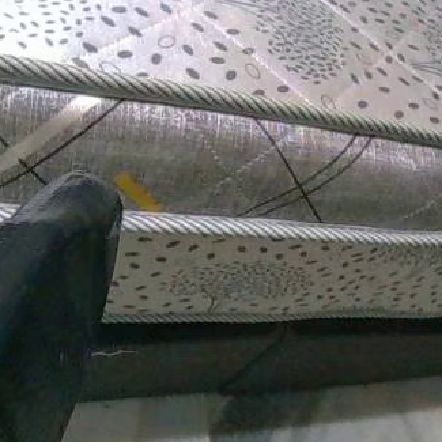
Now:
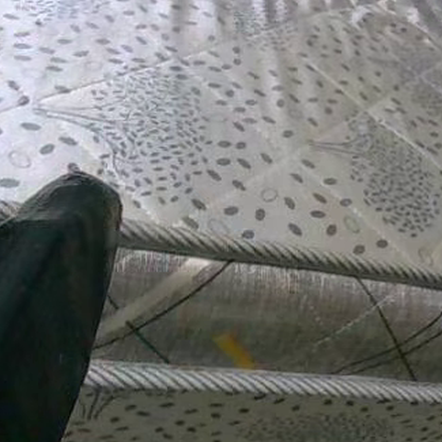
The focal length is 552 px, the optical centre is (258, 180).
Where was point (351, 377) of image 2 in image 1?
[257, 219]
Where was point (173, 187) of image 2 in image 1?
[62, 30]
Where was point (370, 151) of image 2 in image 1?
[278, 6]
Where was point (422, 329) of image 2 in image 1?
[322, 169]
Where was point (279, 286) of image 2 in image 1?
[174, 124]
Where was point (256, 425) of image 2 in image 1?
[177, 276]
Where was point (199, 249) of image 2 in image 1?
[87, 86]
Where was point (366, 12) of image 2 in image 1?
out of view
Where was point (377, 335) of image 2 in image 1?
[278, 174]
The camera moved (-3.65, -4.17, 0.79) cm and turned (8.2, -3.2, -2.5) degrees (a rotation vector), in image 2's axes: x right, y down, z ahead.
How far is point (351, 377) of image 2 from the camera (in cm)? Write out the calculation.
Match in image 1: (257, 219)
Lens distortion: small
With the camera's turn undone = (257, 219) rotated by (-8.2, 3.2, 2.5) degrees = (285, 300)
Disparity in y = 300 - 377 = -77 px
Pixels from centre = 300 - 180 = 120 px
Depth = (focal length * move down - pixels from centre * move ahead) / disparity = (552 * (-4.17) - 120 * 0.79) / (-77) = (-2301.84 - 94.8) / (-77) = -2396.64 / (-77) = 31.1 cm
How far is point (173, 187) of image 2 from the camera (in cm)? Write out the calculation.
Match in image 1: (62, 30)
Lens distortion: small
With the camera's turn undone = (62, 30) rotated by (-8.2, 3.2, 2.5) degrees = (106, 107)
Disparity in y = 107 - 187 = -80 px
Pixels from centre = 107 - 180 = -73 px
Depth = (focal length * move down - pixels from centre * move ahead) / disparity = (552 * (-4.17) - (-73) * 0.79) / (-80) = (-2301.84 - (-57.67)) / (-80) = -2244.17 / (-80) = 28.1 cm
